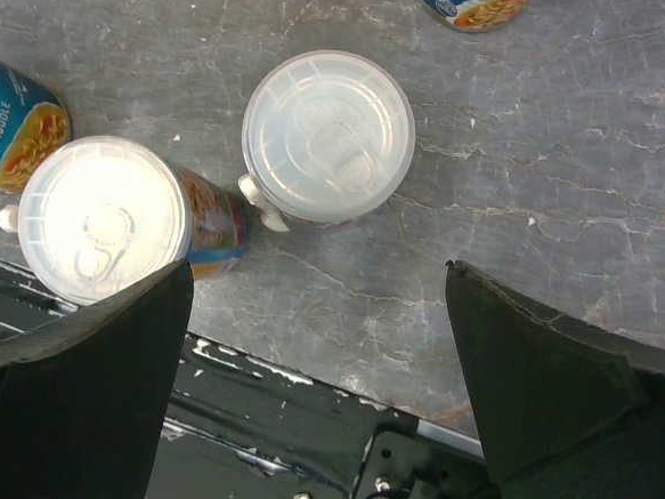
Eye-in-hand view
(1) From the wrist camera view, how far is the translucent-lidded can @ (329,119) from the fingertips in inches? Just the number.
Solution: 2.4
(2) Camera-to-tall can @ (11,121) range in inches? Just the number.
Solution: 10.1
(3) How much do the fingers need to go left or right to get in line with the tall can @ (11,121) in inches? Just the number. Positive means left.
Solution: +7.0
